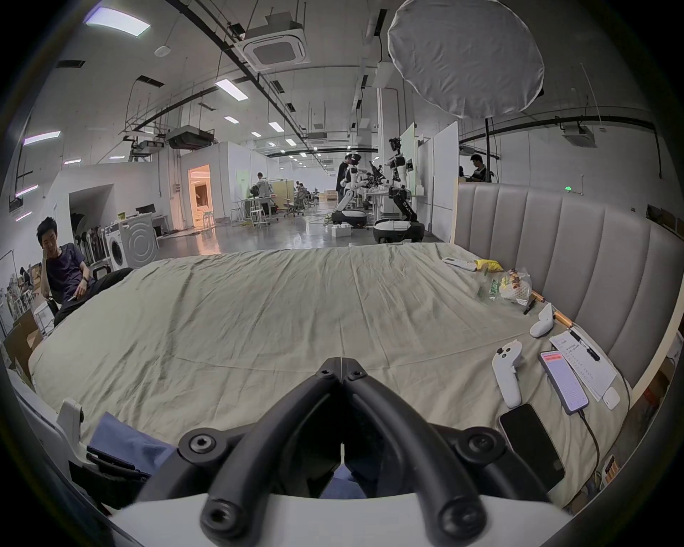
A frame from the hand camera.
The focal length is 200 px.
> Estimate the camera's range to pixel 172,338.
354 millimeters
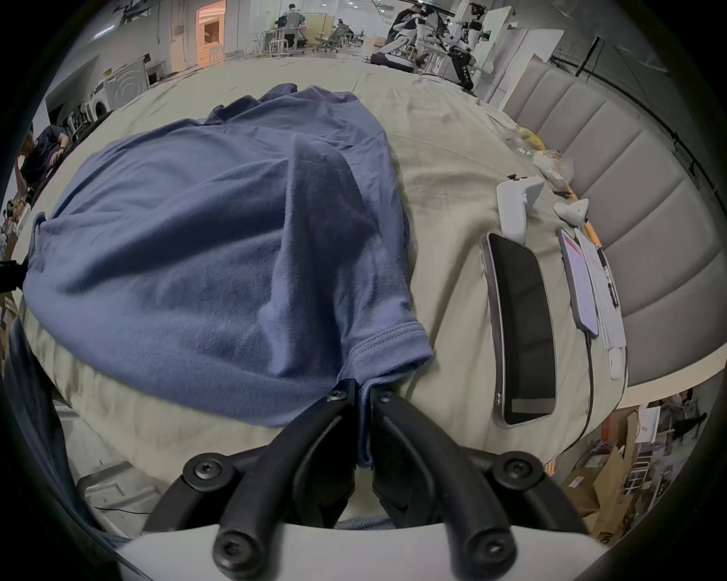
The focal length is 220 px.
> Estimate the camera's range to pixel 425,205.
176 millimeters
